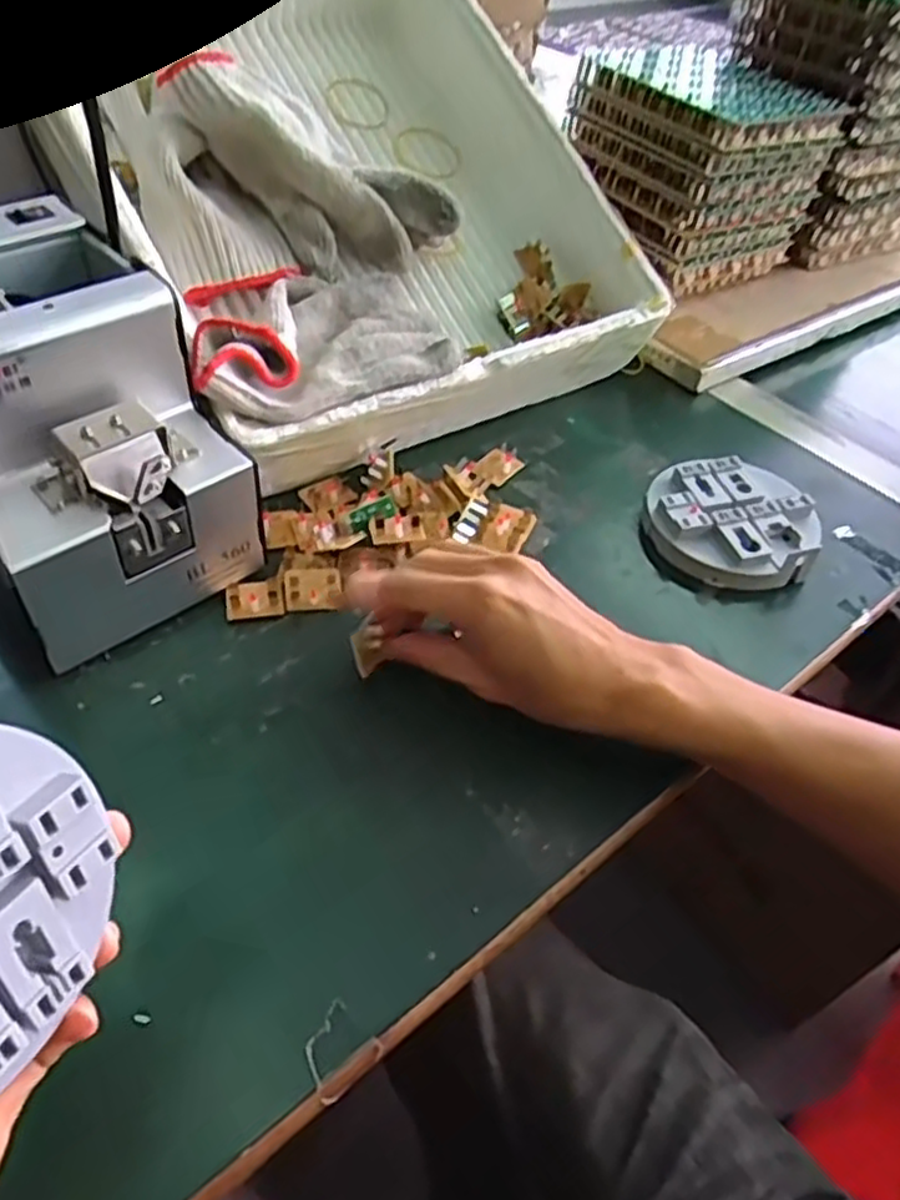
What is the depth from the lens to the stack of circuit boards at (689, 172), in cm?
66.6
